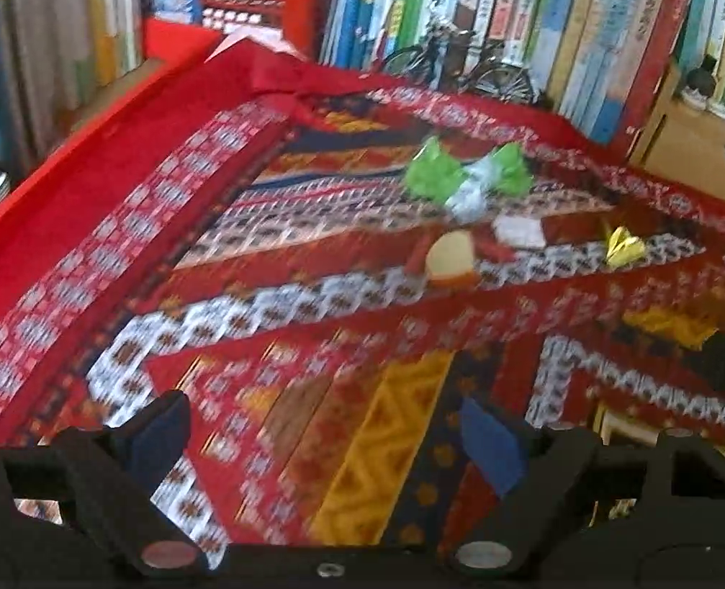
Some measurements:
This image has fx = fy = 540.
The camera is separated from pixel (408,173) by 43.0 centimetres.
The distance from the camera to pixel (706,314) comes out to 40.2 centimetres.
Relative to pixel (367,532), pixel (543,199) is further back by 19.8 centimetres.
Between pixel (367,472) and pixel (433,0), the more distant from the lens is pixel (433,0).
Pixel (712,302) lies at roughly 41.2 centimetres from the camera.
The distance separating pixel (367,532) and pixel (712,302) is roughly 36.3 centimetres.
Taking depth into account, pixel (408,173) and pixel (706,314) are 29.1 centimetres apart.
